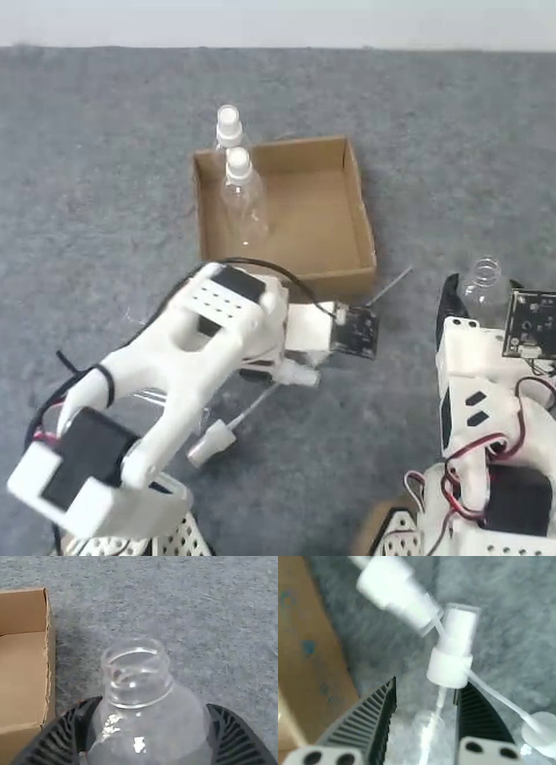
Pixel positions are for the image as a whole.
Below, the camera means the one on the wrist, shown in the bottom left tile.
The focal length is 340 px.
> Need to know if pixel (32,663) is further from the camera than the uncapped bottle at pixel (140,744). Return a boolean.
true
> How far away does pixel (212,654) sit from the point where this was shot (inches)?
I'd say 13.6in.
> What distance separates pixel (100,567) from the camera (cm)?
Looks like 45.4cm.
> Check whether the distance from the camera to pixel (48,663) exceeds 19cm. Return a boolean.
true
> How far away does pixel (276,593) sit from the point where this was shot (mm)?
Estimated at 416mm.
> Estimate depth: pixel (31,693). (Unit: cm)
About 31.3cm from the camera.
